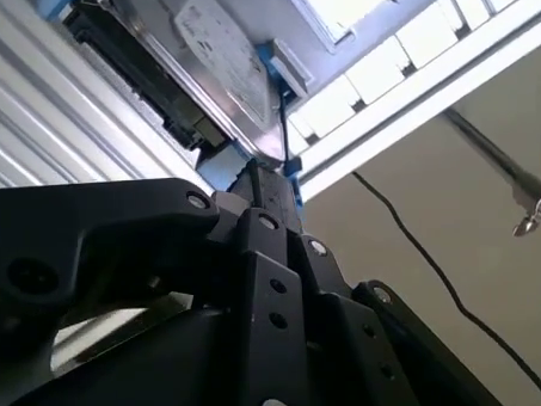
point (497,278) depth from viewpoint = 4.9 ft
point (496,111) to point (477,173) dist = 0.6 ft
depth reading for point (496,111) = 3.9 ft
